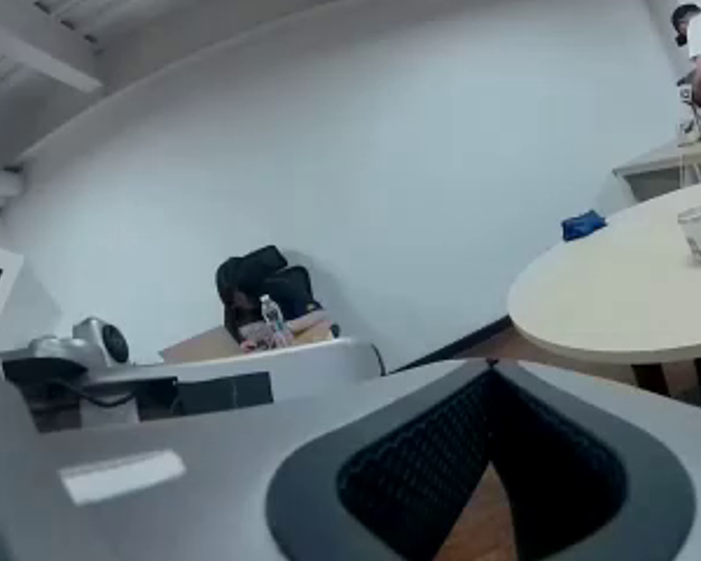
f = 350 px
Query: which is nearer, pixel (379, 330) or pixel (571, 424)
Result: pixel (571, 424)
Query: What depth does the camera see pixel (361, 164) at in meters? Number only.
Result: 2.13
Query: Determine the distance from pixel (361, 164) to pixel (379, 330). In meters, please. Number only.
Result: 1.04
